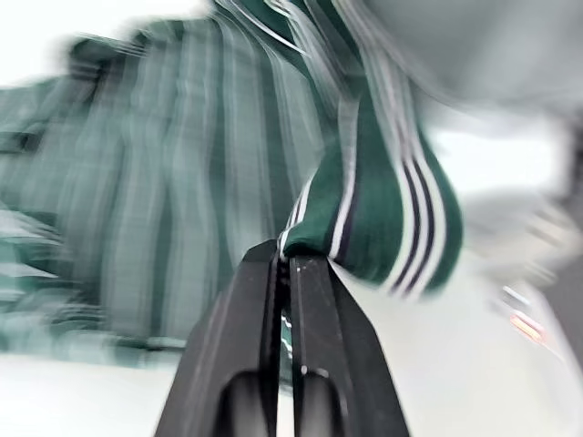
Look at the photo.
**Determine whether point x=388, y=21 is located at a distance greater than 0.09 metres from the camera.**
yes

